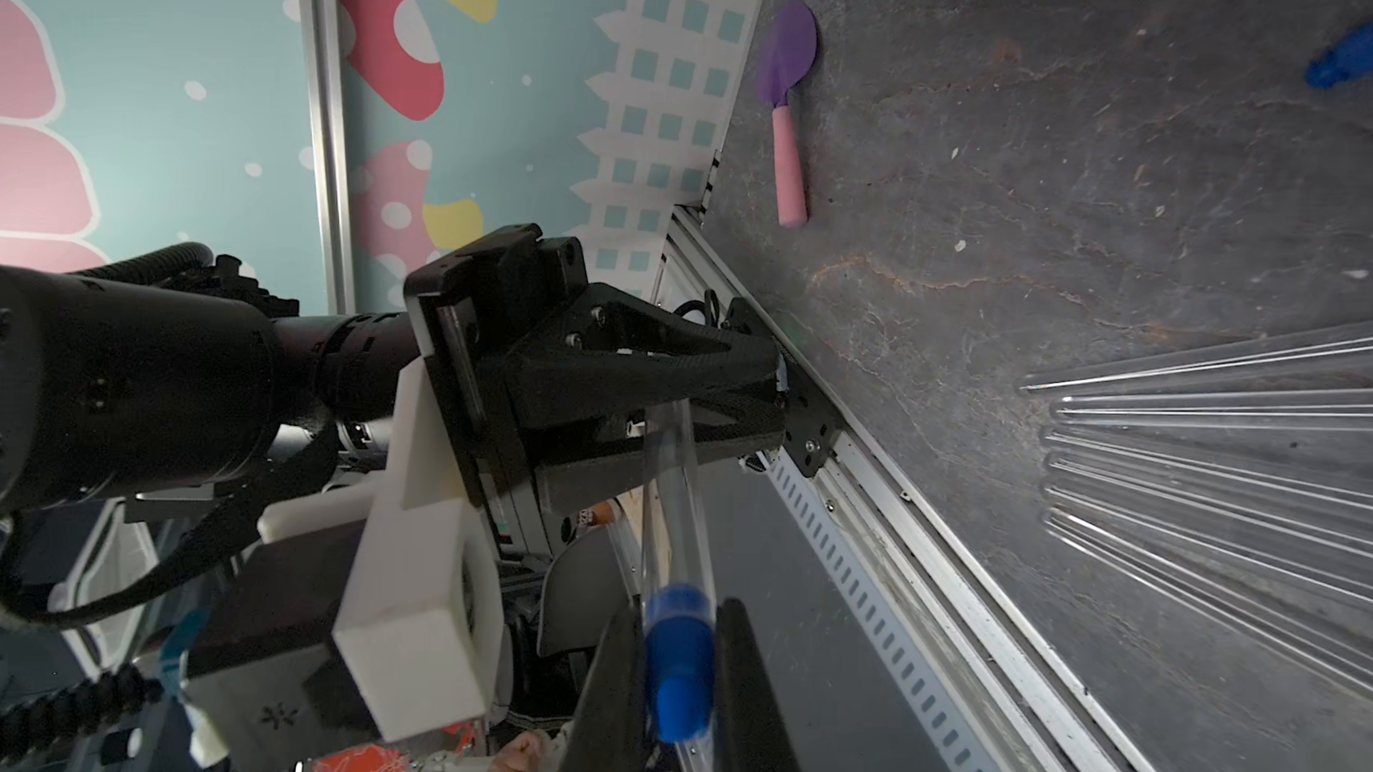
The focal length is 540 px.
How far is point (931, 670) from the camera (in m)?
0.384
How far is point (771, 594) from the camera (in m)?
0.556
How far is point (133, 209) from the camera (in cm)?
53.2
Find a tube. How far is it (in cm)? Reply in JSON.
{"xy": [676, 553], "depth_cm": 10.5}
